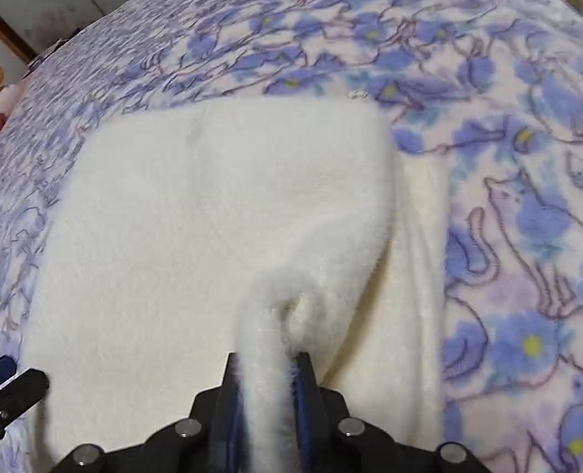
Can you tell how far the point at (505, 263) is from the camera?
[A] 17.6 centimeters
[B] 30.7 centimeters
A
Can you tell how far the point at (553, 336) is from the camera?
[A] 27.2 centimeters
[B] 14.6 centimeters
B
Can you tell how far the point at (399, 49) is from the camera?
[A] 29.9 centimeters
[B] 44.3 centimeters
A
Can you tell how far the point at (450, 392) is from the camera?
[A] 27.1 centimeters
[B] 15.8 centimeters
B
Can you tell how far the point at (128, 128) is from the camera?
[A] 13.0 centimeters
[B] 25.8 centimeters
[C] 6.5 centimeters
B
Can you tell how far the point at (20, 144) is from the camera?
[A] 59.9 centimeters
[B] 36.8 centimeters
A
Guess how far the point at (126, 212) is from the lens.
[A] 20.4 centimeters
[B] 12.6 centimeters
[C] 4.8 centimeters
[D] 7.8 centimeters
A
